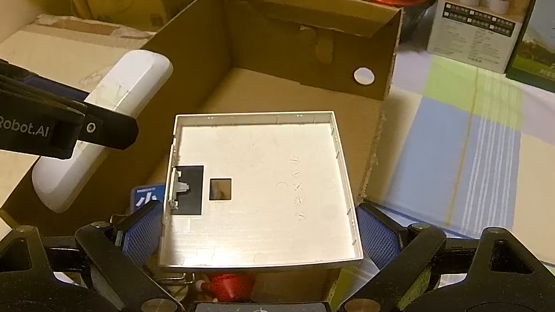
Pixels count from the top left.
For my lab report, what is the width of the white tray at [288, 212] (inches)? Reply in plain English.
Approximately 3.2 inches.
